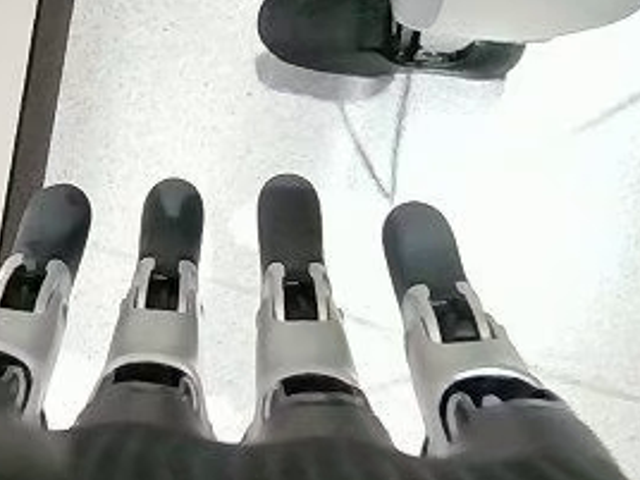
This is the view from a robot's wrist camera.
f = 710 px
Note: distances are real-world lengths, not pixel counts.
I'd like to know the distance between the spot at x=562, y=216 and the spot at x=132, y=44. Round it.
roughly 0.32 m
What depth does the camera see the spot at x=132, y=44 at? Round it.
roughly 0.52 m
Guess how far the spot at x=548, y=120 is from the lens. Round it.
roughly 0.49 m
Depth of the spot at x=562, y=216 from the viewer? Round it.
roughly 0.50 m
The spot at x=593, y=366 — depth? Round it.
roughly 0.51 m
